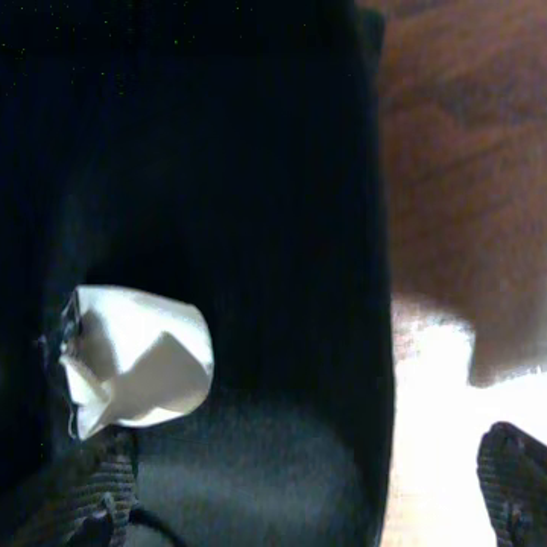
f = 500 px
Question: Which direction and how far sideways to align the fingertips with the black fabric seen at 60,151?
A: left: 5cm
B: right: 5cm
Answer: A

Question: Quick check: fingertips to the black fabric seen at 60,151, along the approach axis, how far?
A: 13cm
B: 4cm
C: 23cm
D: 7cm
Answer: B

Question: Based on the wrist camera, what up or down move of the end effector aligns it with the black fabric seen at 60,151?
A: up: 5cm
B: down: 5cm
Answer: A

